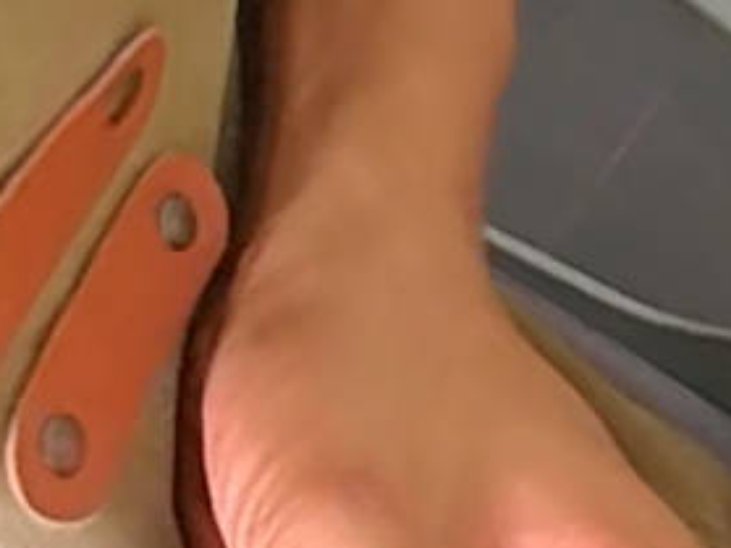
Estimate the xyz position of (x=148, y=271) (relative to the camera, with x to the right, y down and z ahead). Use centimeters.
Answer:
(-3.4, 0.0, 24.2)

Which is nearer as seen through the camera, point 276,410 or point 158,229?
point 276,410

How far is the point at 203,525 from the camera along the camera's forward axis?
26.0cm

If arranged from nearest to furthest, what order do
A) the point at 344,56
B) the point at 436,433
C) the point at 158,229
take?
1. the point at 436,433
2. the point at 158,229
3. the point at 344,56

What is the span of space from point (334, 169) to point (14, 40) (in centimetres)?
7.0

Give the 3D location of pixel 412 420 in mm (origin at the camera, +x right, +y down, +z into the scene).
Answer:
(7, 21, 218)

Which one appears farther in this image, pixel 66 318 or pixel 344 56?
pixel 344 56

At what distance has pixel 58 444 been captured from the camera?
0.222 meters

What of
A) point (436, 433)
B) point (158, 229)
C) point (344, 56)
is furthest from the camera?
point (344, 56)

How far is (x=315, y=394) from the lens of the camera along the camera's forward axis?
21.8cm

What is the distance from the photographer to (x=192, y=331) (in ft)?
0.821

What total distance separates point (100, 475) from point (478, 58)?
101 millimetres

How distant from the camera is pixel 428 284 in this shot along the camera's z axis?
0.773 ft

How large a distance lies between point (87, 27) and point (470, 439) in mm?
78

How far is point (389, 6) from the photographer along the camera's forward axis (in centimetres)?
27.5

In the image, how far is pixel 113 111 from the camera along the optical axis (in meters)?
0.223

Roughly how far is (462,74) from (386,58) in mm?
14

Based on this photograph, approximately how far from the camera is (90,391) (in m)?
0.230

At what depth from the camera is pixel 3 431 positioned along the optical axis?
0.215 meters

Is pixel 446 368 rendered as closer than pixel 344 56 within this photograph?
Yes

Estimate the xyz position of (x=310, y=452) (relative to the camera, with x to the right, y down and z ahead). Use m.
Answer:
(-0.007, 0.024, 0.211)

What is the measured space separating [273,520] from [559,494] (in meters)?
0.042

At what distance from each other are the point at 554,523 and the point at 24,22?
100mm
